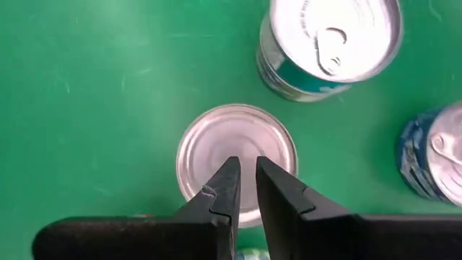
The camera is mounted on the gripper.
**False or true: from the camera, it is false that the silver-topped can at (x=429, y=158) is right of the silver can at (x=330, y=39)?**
false

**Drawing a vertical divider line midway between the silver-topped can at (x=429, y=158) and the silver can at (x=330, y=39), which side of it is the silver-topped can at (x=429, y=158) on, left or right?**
right

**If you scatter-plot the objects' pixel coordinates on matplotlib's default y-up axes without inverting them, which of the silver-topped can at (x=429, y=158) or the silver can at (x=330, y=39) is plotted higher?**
the silver-topped can

